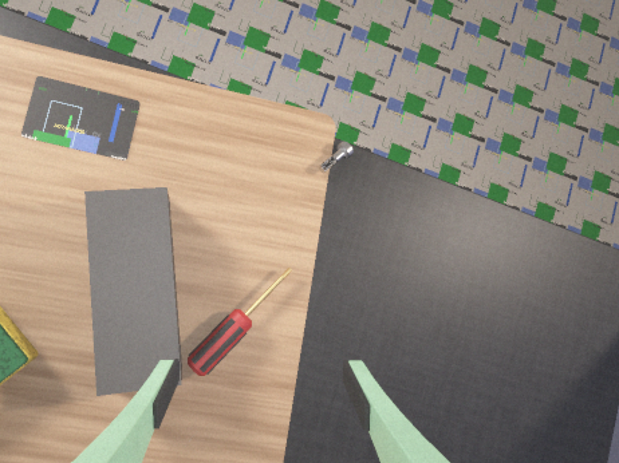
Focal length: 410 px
Operator: do i go right to grab the bolt at [338, 155]?
Robot: Yep.
Operator: How far past the fingertips, in the pointing direction, is the block at [131, 287]? Roughly is fine. Don't use digits.
Robot: Twelve centimetres.
Operator: Please estimate how far the screwdriver at [225, 336] lies ahead of the gripper tips along its pointing axis. Roughly is fine. Don't use digits.
Robot: Fifteen centimetres.
Operator: Does aligning the hand with the block at [131, 287] involve moving right?
Robot: Nope.
